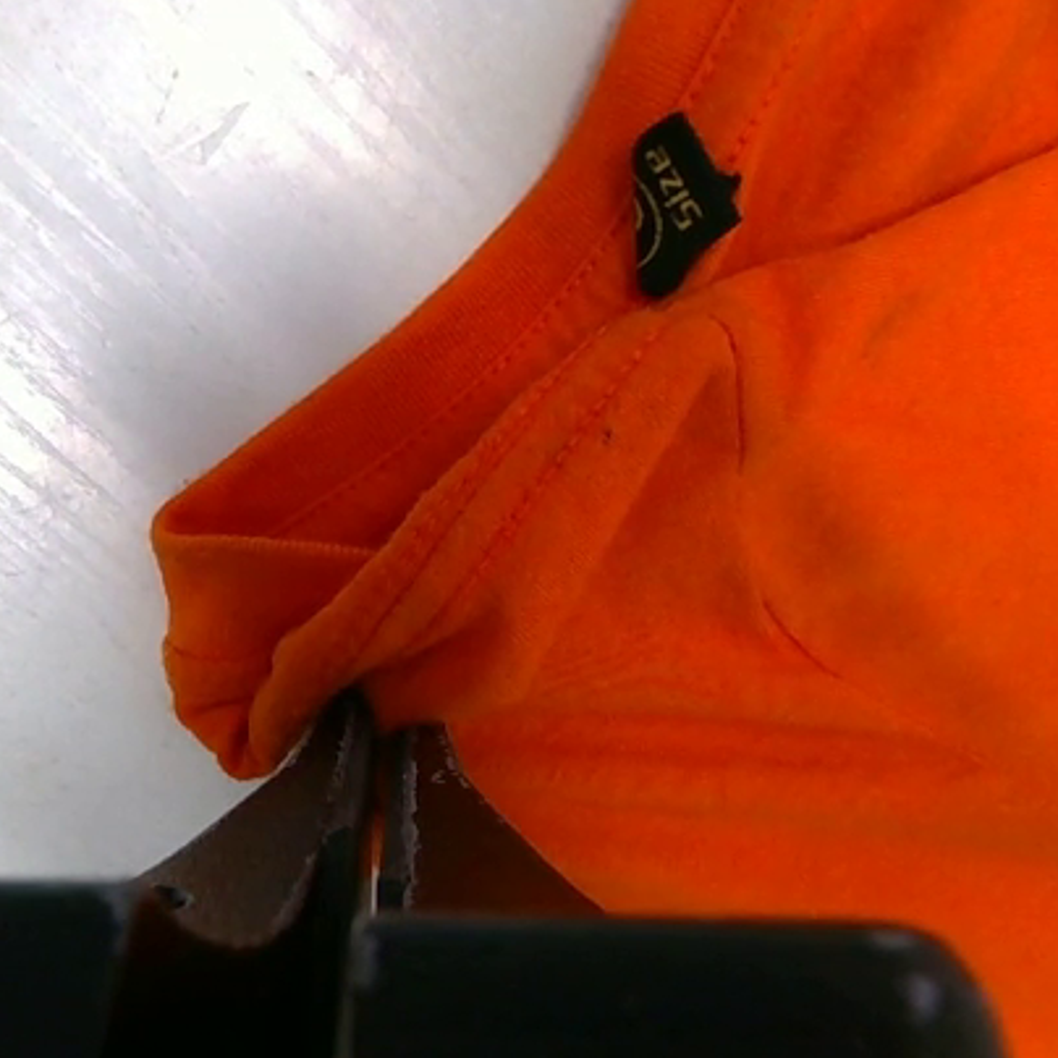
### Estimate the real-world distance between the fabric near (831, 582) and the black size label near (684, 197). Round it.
0.06 meters.

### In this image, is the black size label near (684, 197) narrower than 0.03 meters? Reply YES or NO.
YES.

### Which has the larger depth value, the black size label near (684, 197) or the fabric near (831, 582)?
The fabric.

